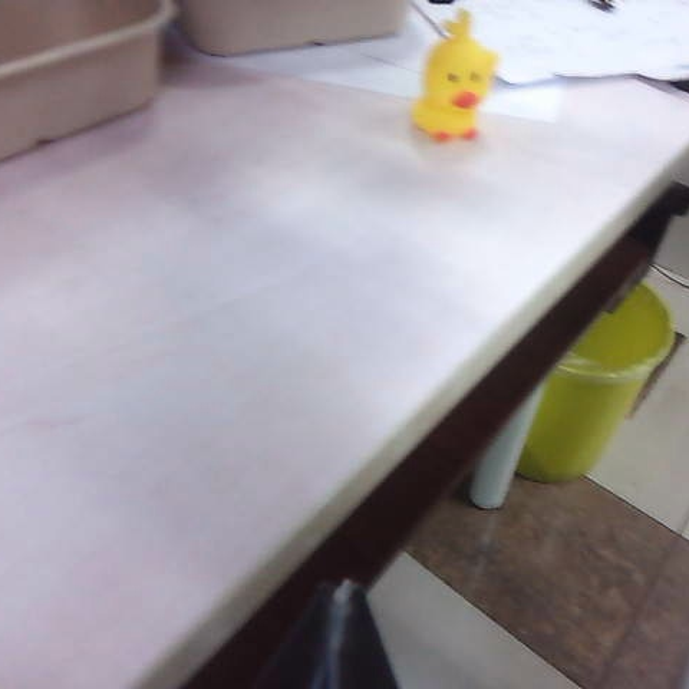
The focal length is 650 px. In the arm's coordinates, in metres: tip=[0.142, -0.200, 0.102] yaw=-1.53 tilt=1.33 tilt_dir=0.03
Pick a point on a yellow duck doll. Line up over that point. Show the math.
Yellow duck doll: pixel (460, 63)
Spot straight below the gripper: below the picture
Error right in the picture ≈ 0.034 m
Error up in the picture ≈ 0.295 m
Picture right, in the arm's axes = (cos(yaw), sin(yaw)) = (cos(-1.53), sin(-1.53)) = (0.041, -0.999)
Picture up, in the arm's axes = (-sin(yaw), cos(yaw)) = (0.999, 0.041)
Move = error right × picture right + error up × picture up = 0.034 × (0.041, -0.999) + 0.295 × (0.999, 0.041) = (0.296, -0.022) m
New position = tip + move = (0.142, -0.200) + (0.296, -0.022) = (0.438, -0.222) m
Length of the move = √(0.296² + (-0.022)²) = 0.297 m
Lined up already (within 0.02 m)? 0.297 ≥ 0.02, so no
